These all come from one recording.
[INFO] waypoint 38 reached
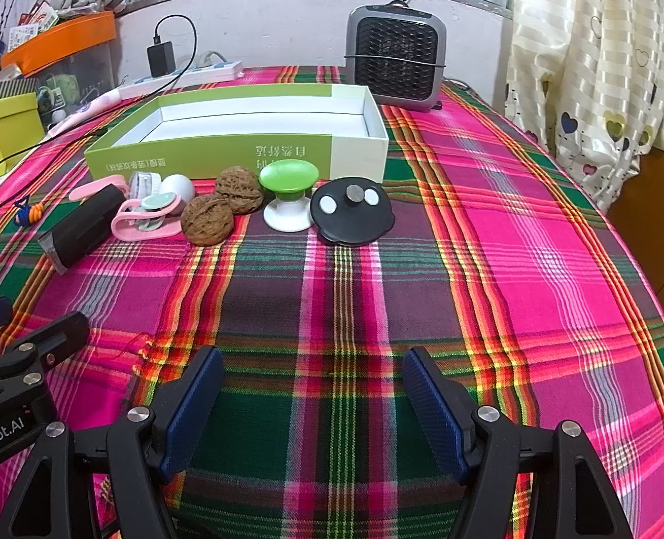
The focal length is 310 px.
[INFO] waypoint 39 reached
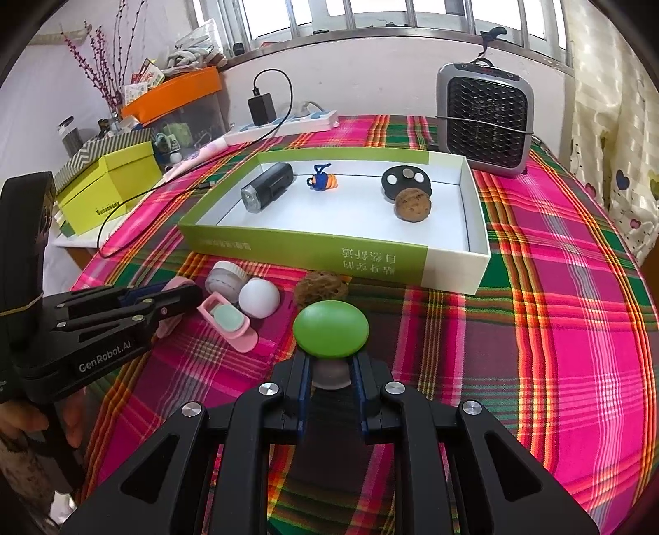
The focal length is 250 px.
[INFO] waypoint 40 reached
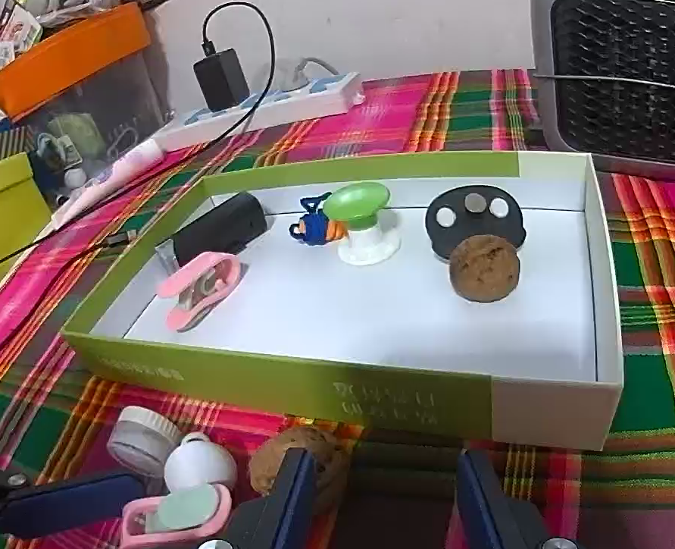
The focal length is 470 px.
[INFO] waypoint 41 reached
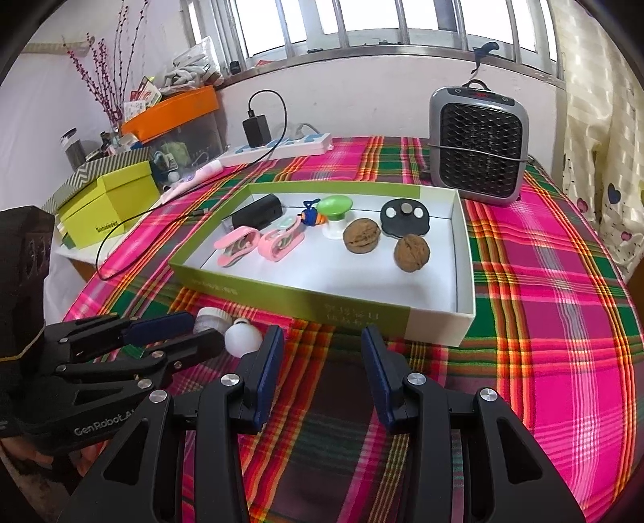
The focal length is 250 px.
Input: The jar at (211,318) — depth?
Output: ~15.6 centimeters
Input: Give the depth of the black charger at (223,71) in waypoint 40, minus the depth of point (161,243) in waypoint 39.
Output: 22.5 centimeters
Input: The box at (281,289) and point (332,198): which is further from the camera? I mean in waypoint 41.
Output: point (332,198)
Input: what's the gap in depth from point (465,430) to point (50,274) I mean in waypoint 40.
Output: ~22.3 centimeters
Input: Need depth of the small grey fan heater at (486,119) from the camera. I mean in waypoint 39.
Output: ~19.1 centimeters
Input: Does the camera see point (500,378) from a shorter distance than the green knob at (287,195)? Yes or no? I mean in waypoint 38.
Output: yes
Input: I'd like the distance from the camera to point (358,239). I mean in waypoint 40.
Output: ~22.9 centimeters
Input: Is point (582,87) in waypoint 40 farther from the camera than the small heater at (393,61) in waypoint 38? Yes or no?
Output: no
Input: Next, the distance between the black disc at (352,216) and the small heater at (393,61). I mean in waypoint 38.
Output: ~25.0 centimeters
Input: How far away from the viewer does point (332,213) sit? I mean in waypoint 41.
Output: ~20.9 centimeters
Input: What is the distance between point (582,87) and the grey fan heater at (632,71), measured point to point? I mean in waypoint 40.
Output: ~3.1 centimeters
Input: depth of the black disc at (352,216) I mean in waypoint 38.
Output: ~16.7 centimeters
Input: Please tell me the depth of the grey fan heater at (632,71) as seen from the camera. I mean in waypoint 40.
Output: ~19.9 centimeters
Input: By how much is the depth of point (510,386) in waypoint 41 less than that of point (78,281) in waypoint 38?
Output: 3.4 centimeters
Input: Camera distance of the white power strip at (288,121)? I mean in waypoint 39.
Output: ~42.1 centimeters
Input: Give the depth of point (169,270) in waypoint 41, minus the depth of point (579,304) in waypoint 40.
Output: 7.4 centimeters
